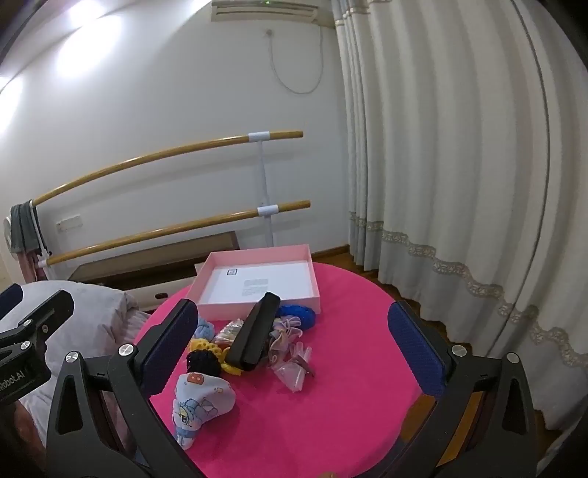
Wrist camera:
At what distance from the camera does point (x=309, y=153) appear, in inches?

64.2in

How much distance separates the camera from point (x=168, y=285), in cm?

129.8cm

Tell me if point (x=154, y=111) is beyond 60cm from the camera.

Yes

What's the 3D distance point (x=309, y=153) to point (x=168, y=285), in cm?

137.2cm

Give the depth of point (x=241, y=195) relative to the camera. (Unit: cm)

155.5cm

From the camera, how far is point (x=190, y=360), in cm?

28.9cm

